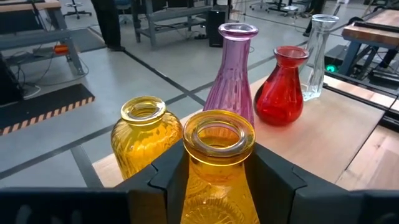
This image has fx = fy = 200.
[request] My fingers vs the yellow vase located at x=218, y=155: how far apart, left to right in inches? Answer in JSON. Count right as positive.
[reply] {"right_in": -0.1}
